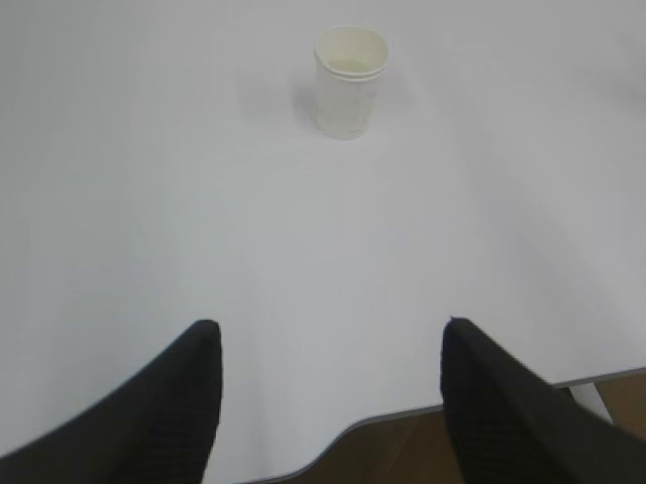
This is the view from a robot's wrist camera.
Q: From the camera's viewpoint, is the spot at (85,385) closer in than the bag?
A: bag not visible
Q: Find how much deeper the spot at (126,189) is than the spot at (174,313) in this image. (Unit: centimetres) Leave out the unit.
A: 6.6
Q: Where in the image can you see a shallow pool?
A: not visible
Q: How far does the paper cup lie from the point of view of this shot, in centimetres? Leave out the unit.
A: 44.0
